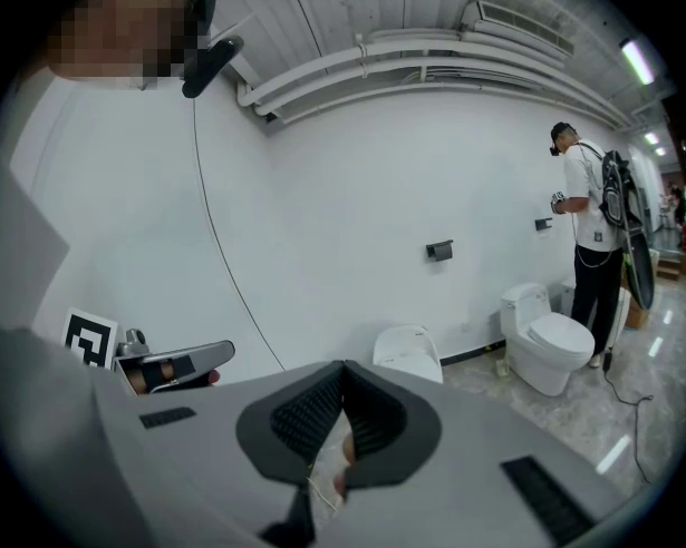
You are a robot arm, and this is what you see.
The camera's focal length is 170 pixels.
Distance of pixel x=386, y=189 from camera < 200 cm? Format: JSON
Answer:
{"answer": true}
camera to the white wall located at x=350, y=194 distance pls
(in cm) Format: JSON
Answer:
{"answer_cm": 123.3}
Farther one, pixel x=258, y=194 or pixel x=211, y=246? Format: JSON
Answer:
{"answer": "pixel x=258, y=194"}
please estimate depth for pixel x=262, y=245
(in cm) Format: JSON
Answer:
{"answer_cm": 97.2}
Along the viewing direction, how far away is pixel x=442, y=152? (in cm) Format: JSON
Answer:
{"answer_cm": 105.7}
